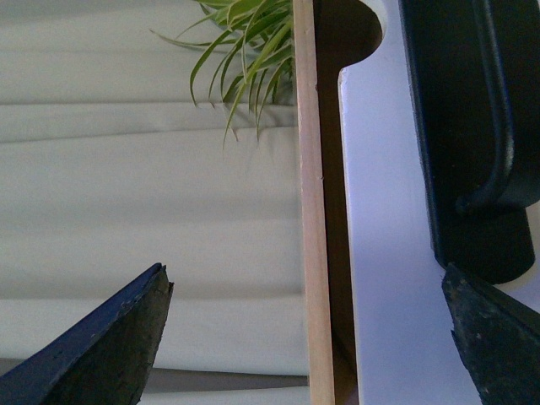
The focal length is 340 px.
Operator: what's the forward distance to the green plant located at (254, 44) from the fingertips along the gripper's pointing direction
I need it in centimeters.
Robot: Approximately 43.7 centimeters.
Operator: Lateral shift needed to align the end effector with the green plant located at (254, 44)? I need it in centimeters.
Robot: Left 3.1 centimeters.
